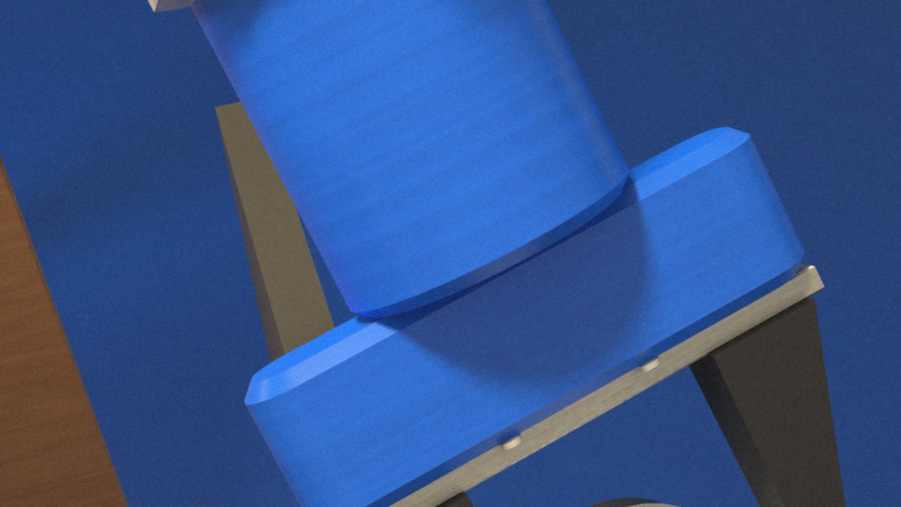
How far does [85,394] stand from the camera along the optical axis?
3.684ft

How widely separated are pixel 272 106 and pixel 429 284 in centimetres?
4.7

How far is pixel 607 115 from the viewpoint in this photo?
2261mm

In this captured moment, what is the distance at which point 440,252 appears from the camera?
26.5 cm

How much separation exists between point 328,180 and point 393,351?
0.038m

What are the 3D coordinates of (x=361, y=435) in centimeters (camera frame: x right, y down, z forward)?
(-1.8, 3.7, 28.0)

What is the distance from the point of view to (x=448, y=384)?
11.13 inches

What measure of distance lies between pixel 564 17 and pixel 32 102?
942 mm

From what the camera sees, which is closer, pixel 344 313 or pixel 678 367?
pixel 678 367

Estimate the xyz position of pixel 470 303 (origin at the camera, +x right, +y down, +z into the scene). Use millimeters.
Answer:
(4, 10, 283)

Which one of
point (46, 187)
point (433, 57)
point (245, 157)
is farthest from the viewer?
point (46, 187)

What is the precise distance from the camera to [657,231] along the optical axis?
290 mm

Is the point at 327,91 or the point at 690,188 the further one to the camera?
the point at 690,188

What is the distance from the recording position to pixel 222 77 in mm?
2394

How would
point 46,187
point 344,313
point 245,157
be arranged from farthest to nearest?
point 46,187 → point 344,313 → point 245,157

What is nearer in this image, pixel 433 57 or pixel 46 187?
pixel 433 57

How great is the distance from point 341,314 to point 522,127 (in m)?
1.715

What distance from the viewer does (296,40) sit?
0.261 meters

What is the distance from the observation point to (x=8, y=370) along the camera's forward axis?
3.508 feet

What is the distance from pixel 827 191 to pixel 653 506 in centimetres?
183.3

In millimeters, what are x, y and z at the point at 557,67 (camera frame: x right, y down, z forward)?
(21, -37, 274)

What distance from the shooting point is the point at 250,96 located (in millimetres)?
277

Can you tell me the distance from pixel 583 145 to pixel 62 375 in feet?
2.918
